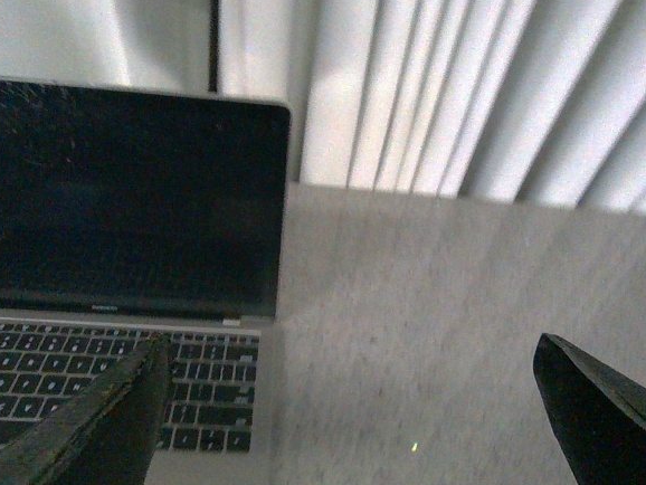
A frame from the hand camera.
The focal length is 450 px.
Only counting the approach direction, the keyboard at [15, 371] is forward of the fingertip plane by 0.177 m.
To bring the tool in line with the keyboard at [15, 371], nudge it left.
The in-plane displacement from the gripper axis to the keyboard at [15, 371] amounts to 0.241 m left and 0.189 m down.
